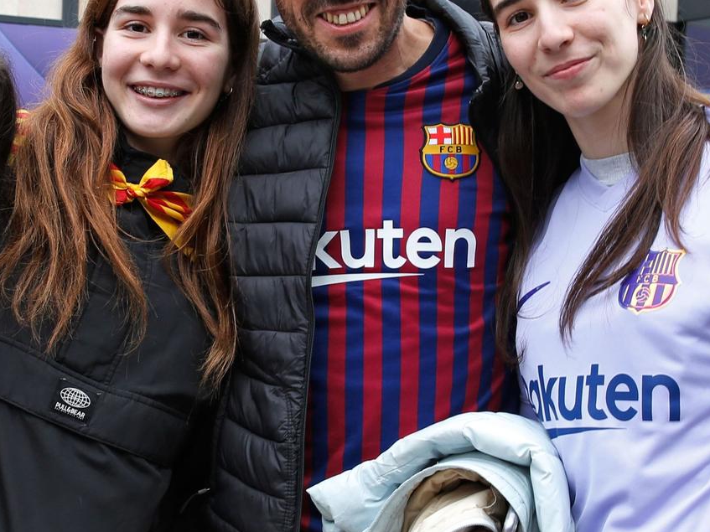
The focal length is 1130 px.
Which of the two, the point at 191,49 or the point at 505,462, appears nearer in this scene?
the point at 505,462

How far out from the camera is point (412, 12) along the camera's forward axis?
2.46 meters

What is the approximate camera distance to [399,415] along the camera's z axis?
2129mm

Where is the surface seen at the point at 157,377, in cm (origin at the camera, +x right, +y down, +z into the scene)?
(-34, 19, 192)

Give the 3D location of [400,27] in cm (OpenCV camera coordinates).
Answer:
(9, -47, 227)

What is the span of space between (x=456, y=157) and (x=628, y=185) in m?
0.39

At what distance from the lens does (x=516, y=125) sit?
219cm

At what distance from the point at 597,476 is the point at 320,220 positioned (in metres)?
0.67

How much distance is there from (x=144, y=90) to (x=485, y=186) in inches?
26.9

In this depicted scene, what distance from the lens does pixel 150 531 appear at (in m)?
1.96

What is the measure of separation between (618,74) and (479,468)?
0.70 metres

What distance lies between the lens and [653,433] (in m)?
1.76

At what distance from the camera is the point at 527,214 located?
86.3 inches

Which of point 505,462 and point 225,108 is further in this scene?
point 225,108

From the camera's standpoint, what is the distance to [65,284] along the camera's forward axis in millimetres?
1878

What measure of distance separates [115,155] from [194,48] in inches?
10.1

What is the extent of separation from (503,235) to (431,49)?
43cm

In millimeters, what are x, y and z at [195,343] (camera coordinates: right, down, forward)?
(-284, 139, 1993)

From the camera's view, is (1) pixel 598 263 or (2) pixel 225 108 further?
(2) pixel 225 108

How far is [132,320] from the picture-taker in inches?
75.6

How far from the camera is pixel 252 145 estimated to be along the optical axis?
88.8 inches
